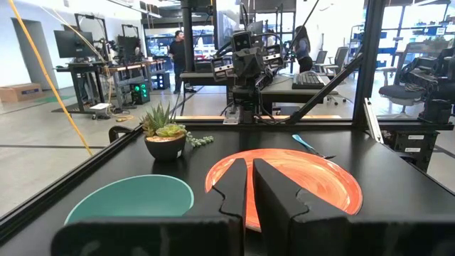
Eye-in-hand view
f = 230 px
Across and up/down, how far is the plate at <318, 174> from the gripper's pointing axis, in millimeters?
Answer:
right 163 millimeters; down 180 millimeters
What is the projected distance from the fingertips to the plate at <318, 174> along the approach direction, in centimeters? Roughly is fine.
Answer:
approx. 30 centimeters
